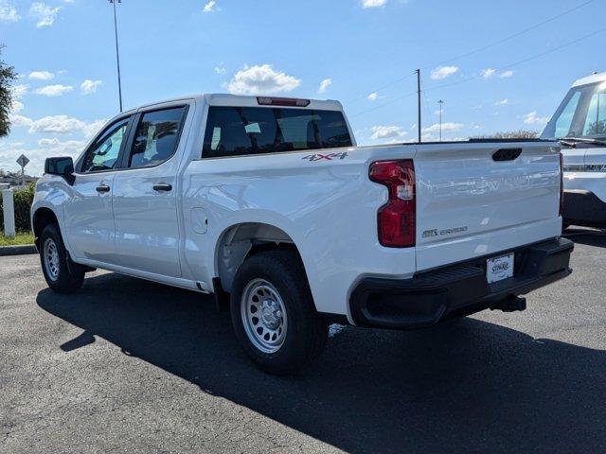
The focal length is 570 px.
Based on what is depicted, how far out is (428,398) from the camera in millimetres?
3576

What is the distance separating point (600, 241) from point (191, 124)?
720cm

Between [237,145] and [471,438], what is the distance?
2.95 meters

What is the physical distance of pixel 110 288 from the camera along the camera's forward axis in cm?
685

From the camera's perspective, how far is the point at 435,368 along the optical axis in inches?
160

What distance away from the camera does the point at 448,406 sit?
346 centimetres

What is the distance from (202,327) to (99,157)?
2089 millimetres

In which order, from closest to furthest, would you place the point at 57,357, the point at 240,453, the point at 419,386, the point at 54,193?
1. the point at 240,453
2. the point at 419,386
3. the point at 57,357
4. the point at 54,193

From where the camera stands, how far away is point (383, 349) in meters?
4.48

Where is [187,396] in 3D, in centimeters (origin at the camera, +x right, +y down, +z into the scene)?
(-76, 111, 370)

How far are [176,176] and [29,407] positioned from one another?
1.94 m

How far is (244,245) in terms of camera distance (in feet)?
14.5

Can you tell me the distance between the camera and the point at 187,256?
448 centimetres

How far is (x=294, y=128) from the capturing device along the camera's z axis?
207 inches

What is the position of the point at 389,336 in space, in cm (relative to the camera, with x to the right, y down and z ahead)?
(74, 93, 480)

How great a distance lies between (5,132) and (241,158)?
2776cm

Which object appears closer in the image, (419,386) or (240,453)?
(240,453)

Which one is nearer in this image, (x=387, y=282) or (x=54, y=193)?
(x=387, y=282)

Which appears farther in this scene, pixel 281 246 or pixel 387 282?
pixel 281 246

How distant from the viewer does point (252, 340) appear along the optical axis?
13.4ft

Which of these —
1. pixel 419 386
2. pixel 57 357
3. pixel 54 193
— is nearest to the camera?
pixel 419 386

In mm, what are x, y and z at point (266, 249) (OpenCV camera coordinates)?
(-273, 167, 4234)

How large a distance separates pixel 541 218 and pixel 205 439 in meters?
2.75
